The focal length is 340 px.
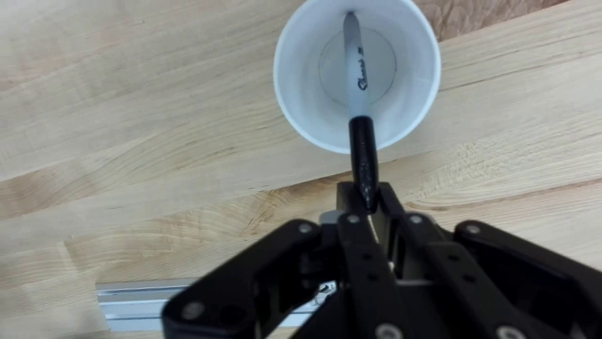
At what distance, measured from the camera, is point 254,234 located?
0.35 metres

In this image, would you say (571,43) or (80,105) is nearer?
(571,43)

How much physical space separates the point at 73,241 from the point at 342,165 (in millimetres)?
324

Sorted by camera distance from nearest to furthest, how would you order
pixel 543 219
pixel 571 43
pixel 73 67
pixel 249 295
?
pixel 249 295 < pixel 571 43 < pixel 543 219 < pixel 73 67

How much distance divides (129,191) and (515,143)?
370 mm

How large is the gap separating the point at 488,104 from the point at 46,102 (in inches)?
16.29

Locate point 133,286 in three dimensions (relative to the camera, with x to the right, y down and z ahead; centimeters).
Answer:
(-19.5, 13.2, 39.8)

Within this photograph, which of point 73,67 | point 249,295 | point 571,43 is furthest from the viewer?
point 73,67

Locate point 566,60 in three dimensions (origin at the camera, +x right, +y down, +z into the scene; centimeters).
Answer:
(19.9, -8.3, 26.1)

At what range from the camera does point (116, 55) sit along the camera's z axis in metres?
0.32

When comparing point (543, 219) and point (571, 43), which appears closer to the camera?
point (571, 43)

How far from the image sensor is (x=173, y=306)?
0.278ft

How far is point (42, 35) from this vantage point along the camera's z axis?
0.33 metres

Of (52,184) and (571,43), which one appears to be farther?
(52,184)

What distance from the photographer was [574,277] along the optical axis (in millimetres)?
96

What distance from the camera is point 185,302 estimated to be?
0.09 m

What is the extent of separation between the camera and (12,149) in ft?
1.22

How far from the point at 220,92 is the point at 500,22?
23.3 cm

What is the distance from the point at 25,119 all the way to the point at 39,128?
1.8 cm

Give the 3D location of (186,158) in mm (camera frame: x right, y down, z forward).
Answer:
(-114, -12, 340)

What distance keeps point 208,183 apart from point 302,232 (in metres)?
0.25

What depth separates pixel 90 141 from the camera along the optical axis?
353 mm

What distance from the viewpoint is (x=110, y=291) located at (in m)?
0.39
